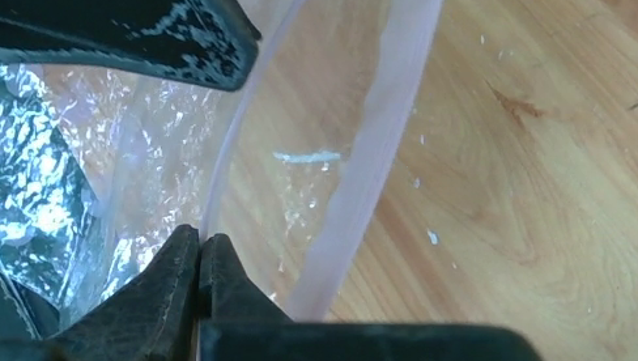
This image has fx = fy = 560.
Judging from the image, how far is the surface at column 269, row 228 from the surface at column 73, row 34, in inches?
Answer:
Roughly 7.9 in
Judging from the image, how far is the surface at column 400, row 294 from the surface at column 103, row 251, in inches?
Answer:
Roughly 6.2 in
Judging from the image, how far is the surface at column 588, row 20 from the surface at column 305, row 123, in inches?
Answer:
Roughly 5.3 in
